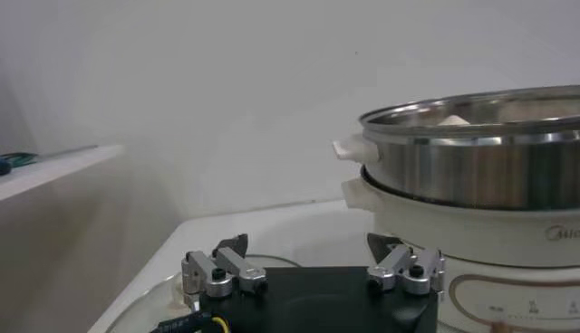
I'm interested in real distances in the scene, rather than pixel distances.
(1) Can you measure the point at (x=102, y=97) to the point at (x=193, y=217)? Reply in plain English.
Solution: The point at (x=102, y=97) and the point at (x=193, y=217) are 33.9cm apart.
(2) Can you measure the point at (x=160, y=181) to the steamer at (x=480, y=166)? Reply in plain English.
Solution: The point at (x=160, y=181) and the steamer at (x=480, y=166) are 66.2cm apart.
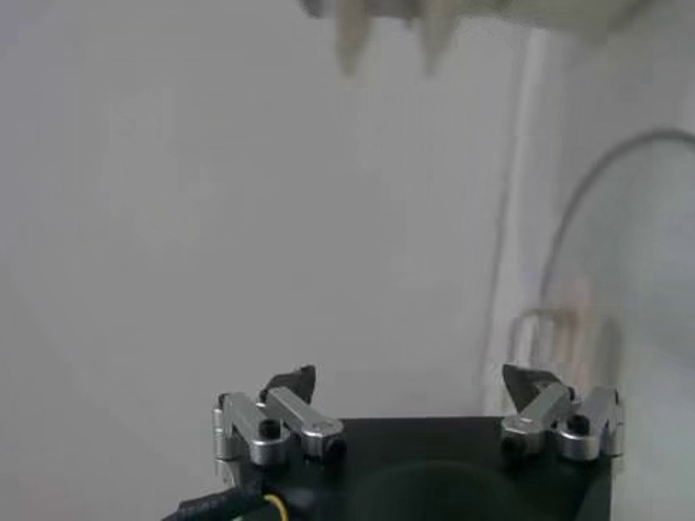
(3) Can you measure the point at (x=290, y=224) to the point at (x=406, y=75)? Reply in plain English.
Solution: The point at (x=290, y=224) and the point at (x=406, y=75) are 25.2cm apart.
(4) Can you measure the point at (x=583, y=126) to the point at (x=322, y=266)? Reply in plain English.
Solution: The point at (x=583, y=126) and the point at (x=322, y=266) are 38.0cm apart.
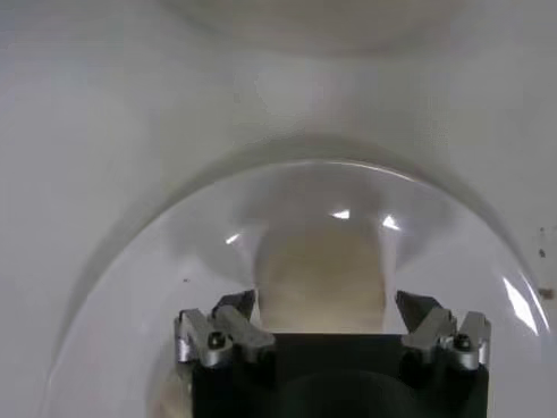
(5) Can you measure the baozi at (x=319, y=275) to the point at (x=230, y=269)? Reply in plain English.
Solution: The baozi at (x=319, y=275) and the point at (x=230, y=269) are 5.6cm apart.
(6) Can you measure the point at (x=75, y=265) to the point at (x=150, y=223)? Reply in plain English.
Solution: The point at (x=75, y=265) and the point at (x=150, y=223) are 5.1cm apart.
